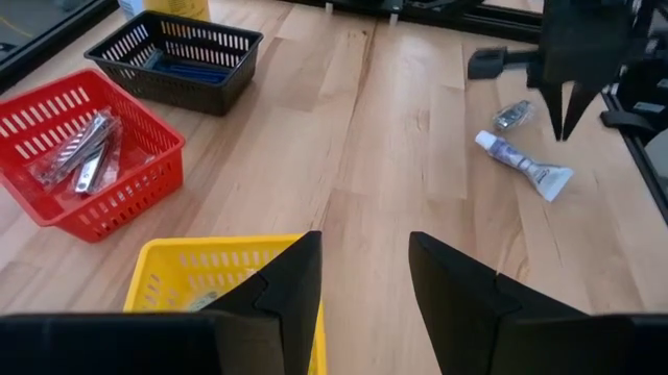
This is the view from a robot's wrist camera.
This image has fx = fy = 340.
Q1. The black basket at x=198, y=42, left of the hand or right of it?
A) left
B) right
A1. A)

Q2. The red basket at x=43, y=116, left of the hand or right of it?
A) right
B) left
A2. B)

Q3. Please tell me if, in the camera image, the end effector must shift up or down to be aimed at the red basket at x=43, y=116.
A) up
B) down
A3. A)

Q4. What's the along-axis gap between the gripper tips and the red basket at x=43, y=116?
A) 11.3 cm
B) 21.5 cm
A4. B)

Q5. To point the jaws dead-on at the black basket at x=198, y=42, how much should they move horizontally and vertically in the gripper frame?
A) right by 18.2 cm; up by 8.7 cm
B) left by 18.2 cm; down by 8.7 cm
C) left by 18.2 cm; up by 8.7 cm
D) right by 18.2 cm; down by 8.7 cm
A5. C)

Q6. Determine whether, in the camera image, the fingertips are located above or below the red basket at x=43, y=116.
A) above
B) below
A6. B)

